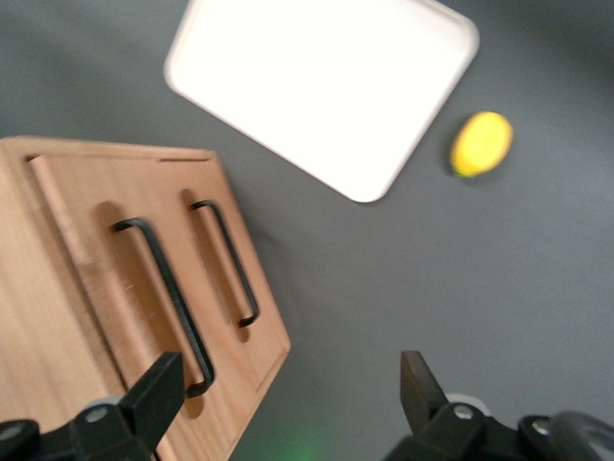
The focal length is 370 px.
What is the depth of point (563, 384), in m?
0.525
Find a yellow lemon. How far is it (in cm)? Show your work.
Location: (483, 143)
Edges: (466, 176), (497, 113)
Size in the image = sqrt((497 - 466)^2 + (176 - 113)^2) = 70 px
True size ≈ 8.3 cm
Depth = focal length * true size / size in the image = 370 * 8.3 / 70 = 43.9 cm
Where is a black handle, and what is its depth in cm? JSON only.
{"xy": [197, 389], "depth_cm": 32.9}
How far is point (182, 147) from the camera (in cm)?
59.0
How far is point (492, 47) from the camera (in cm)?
46.7
